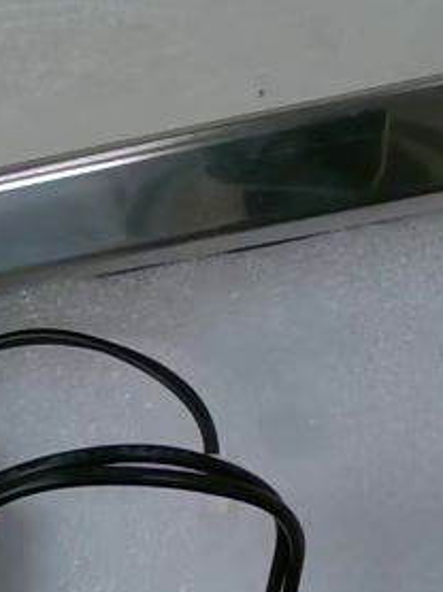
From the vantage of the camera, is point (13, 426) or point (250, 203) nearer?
point (250, 203)

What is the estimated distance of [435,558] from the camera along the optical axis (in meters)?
0.138

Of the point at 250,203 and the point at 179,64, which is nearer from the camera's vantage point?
the point at 250,203

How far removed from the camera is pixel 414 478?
0.135m

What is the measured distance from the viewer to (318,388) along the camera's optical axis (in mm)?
132

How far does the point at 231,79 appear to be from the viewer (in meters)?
0.123

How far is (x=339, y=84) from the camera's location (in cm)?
12.2

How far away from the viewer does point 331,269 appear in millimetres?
127

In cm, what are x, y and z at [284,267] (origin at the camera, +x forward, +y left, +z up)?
(12.8, -1.0, 0.4)

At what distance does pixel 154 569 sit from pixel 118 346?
0.133 feet

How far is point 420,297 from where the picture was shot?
0.418 feet

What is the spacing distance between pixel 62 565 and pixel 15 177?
2.85 inches

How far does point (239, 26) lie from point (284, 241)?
0.031 meters

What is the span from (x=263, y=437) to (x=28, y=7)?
0.073 m

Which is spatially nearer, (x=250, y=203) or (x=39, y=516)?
(x=250, y=203)

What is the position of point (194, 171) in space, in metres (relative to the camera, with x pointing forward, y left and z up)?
(0.100, 0.003, 0.014)

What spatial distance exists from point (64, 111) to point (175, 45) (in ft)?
0.062

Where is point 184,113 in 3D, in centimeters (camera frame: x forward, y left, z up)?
(12.4, 0.5, 2.6)

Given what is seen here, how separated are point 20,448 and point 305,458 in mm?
47

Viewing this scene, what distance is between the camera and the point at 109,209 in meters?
0.102

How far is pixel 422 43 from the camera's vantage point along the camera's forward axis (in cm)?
12.0
